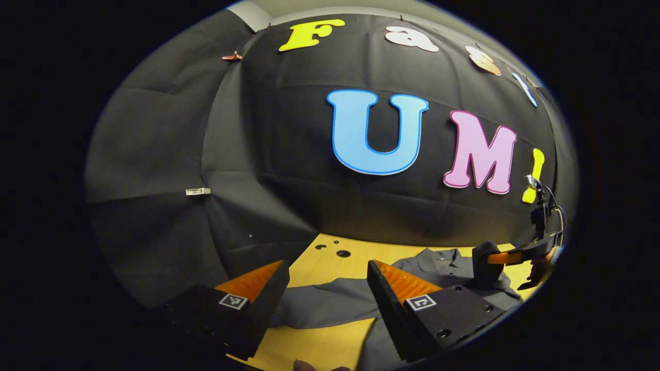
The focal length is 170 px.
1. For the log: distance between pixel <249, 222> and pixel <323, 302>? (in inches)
about 17.6 inches
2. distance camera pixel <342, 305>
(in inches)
about 11.9 inches
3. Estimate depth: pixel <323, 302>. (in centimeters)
about 30.8 centimeters
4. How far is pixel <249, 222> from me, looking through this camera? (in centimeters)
about 59.6 centimeters
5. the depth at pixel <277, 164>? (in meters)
about 0.602 meters
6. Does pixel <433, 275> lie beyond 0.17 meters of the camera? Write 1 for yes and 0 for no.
1
